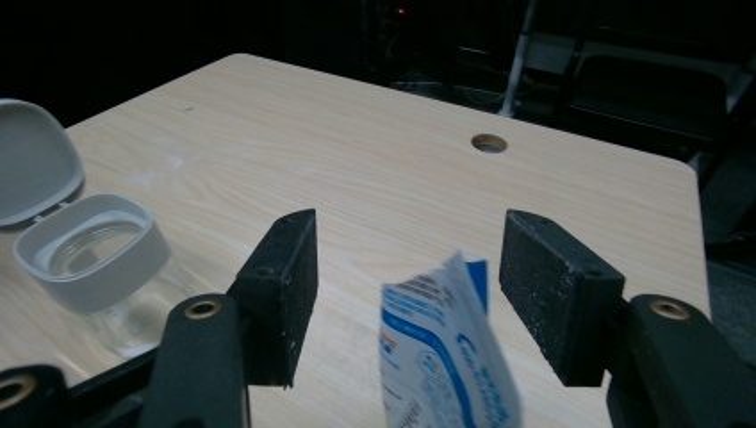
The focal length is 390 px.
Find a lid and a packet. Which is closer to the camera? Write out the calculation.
Lid: at (40, 164), depth ≈ 27.2 cm
Packet: at (448, 382), depth ≈ 14.8 cm
Compare the depths: 14.8 < 27.2
Closer: packet
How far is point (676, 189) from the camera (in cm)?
46.4
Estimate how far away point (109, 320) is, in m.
0.269
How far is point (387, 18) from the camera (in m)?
2.023
